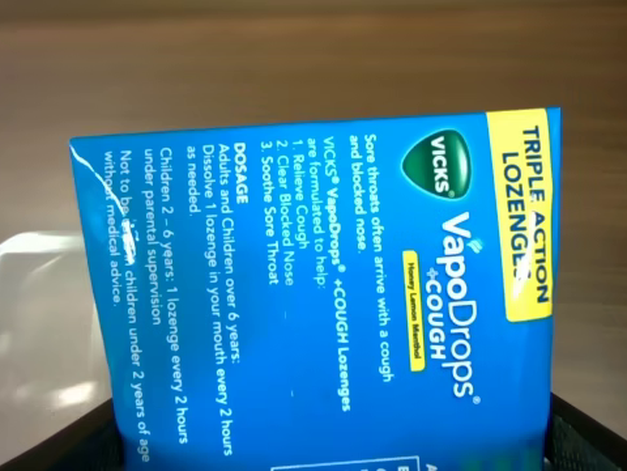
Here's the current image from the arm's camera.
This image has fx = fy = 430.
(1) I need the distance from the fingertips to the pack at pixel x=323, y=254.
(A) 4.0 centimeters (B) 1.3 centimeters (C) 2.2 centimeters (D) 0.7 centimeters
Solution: (A)
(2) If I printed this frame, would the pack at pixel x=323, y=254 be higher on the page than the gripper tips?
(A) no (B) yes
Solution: (B)
